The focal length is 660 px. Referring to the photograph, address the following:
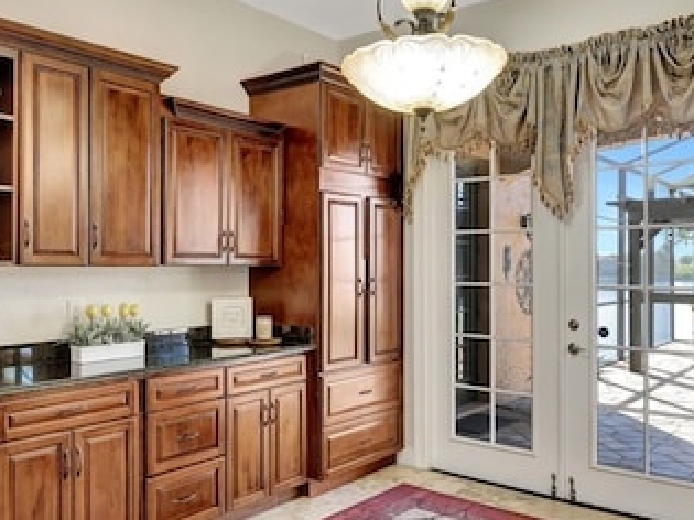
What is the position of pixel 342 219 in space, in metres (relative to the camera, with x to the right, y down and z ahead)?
(-0.03, -0.25, 4.11)

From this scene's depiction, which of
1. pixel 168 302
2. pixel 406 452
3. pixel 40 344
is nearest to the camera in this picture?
pixel 40 344

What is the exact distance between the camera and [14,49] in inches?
113

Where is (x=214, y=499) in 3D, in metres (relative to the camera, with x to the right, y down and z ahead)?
(-0.68, 1.22, 3.37)

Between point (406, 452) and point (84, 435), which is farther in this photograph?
point (406, 452)

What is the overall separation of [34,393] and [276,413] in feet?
4.54

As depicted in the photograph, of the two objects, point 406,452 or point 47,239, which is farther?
point 406,452

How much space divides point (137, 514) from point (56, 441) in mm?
556

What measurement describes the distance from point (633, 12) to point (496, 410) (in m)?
2.43

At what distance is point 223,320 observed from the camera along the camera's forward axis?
12.9ft

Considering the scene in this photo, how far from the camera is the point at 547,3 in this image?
3.92 m

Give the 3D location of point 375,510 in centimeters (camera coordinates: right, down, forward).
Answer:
(16, 140, 368)

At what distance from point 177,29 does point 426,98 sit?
1.97 m

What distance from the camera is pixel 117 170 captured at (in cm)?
327

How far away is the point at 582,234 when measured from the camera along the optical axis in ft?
12.3

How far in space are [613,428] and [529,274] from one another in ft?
3.24

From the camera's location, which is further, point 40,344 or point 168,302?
point 168,302

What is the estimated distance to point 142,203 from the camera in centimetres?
338

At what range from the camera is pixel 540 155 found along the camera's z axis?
12.5 feet

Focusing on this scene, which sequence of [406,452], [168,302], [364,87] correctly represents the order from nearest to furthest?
[364,87] < [168,302] < [406,452]

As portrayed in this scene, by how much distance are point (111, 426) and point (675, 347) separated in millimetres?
2841

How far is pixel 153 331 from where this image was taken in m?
3.72

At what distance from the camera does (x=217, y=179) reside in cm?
376
